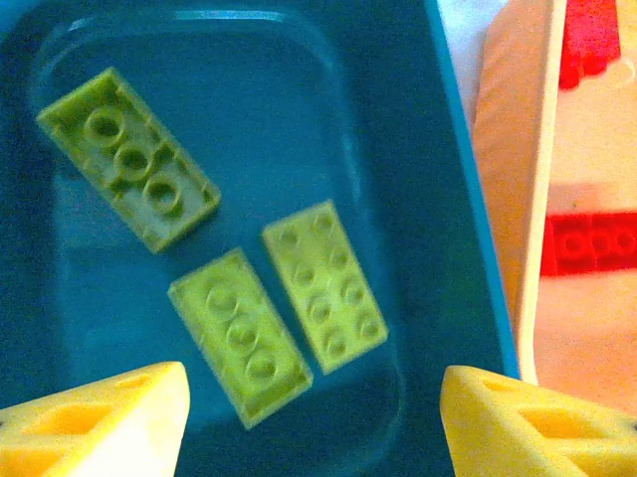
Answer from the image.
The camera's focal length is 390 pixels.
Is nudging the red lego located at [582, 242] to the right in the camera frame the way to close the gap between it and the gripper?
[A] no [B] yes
A
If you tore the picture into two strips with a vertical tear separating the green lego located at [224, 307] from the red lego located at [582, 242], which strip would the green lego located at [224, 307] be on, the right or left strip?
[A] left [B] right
A
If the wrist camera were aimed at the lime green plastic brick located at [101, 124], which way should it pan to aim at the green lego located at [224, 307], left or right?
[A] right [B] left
A
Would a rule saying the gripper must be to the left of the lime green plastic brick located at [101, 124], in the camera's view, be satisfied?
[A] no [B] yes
A
